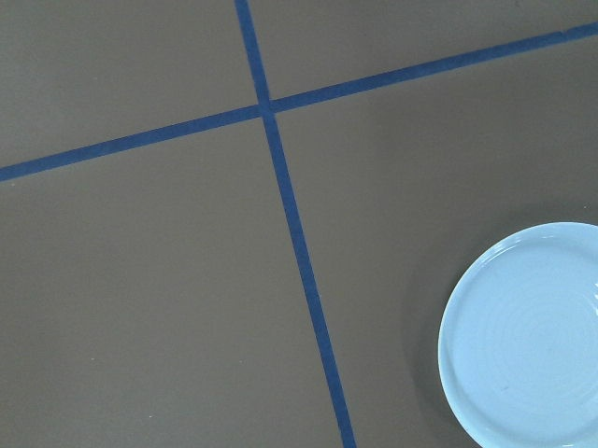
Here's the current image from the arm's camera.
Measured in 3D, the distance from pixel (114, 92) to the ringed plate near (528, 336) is 0.371m.
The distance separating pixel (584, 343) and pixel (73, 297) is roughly 0.398m.
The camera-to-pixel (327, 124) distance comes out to 0.339m.
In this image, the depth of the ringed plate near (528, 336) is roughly 0.342m.
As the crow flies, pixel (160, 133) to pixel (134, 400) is 0.208m.
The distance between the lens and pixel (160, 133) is 0.338m.
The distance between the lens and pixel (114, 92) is 0.337m.
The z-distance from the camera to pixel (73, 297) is 0.338m.
